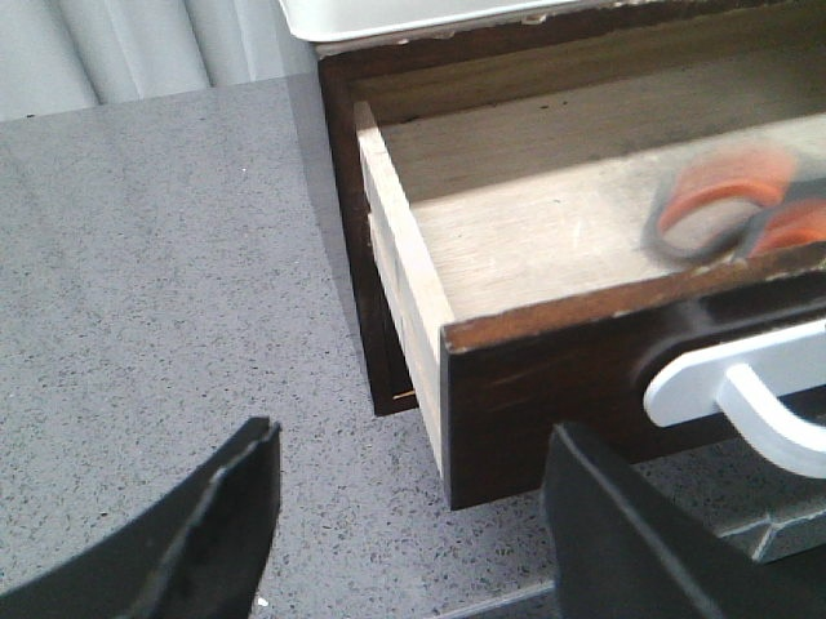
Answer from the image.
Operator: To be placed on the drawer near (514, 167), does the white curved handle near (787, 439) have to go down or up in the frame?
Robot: Up.
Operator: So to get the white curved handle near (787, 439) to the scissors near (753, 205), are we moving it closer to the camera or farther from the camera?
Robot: Farther.
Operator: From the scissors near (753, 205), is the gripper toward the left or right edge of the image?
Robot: Left.
